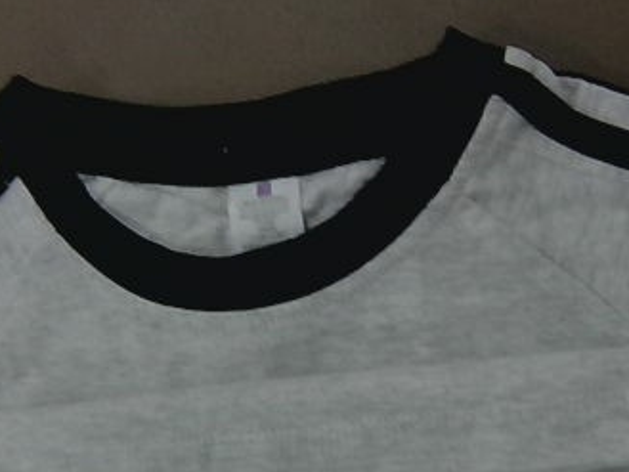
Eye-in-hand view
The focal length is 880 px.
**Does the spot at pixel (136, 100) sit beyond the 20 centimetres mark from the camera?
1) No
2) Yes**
2

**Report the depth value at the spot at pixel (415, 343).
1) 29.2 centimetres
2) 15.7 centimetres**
1

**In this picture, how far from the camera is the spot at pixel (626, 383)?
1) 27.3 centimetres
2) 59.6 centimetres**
1

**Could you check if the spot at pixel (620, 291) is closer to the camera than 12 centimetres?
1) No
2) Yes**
1

